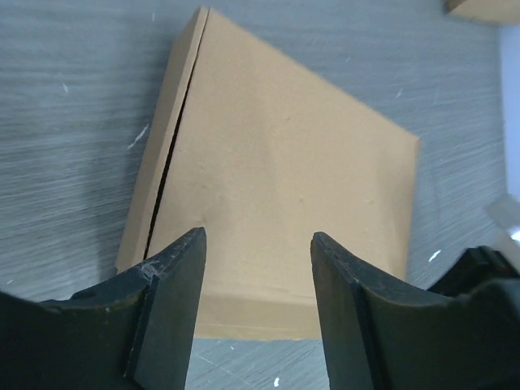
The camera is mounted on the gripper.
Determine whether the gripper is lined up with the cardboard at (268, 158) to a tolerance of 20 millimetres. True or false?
False

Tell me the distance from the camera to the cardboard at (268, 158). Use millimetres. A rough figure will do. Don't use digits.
Two hundred thirty millimetres

